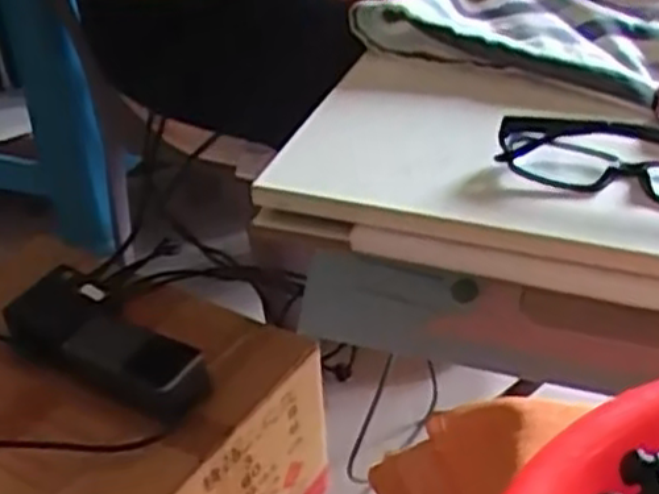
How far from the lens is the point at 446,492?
0.387 m

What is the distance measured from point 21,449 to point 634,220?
515 mm

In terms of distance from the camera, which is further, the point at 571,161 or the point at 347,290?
the point at 347,290

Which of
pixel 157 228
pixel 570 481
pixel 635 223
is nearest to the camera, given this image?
pixel 570 481

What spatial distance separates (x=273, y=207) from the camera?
0.484 meters

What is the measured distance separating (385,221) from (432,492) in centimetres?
13.3

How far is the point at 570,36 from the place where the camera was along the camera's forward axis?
1.910 ft

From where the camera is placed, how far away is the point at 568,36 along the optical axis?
1.909 ft

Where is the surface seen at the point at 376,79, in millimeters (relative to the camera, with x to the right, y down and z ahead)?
(32, -113, 611)

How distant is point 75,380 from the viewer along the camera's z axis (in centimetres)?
82.0

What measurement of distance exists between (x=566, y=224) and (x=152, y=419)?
45.3cm

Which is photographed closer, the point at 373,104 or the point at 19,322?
the point at 373,104

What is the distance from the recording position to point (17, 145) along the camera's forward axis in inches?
54.66

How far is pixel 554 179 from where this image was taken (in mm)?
474

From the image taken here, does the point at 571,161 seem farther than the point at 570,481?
Yes

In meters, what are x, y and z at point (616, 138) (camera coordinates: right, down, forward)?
(0.152, -0.057, 0.473)

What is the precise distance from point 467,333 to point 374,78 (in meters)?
0.183

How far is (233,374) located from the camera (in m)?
0.842

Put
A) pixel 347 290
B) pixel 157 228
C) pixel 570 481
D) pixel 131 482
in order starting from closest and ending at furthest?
pixel 570 481
pixel 347 290
pixel 131 482
pixel 157 228

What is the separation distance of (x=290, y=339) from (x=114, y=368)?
0.166m

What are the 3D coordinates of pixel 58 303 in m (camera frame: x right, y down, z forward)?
(-0.257, 0.054, 0.875)

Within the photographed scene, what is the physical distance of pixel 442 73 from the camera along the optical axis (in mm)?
605

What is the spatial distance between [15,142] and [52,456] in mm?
781
